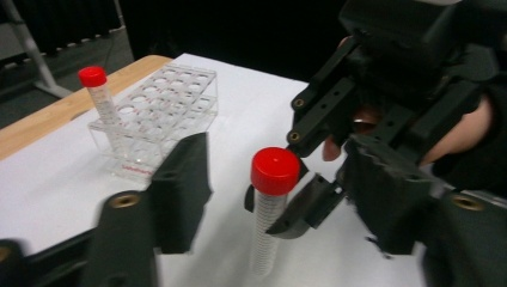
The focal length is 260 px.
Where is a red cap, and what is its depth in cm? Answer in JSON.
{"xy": [275, 163], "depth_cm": 11.3}
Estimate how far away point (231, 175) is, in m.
0.315
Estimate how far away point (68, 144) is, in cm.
34.1
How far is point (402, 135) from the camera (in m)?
0.125
